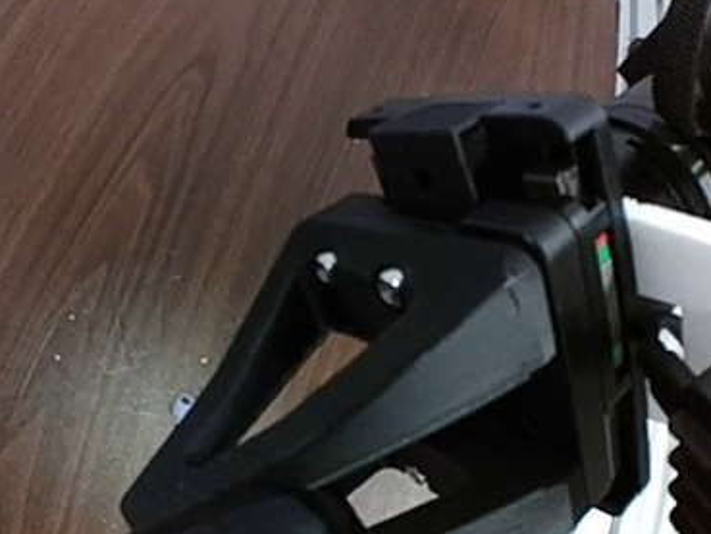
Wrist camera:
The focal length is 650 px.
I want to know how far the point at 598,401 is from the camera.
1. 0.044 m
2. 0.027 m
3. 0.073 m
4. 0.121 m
4
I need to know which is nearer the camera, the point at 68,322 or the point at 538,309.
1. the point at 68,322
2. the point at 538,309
2
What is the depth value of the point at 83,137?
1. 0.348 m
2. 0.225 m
1
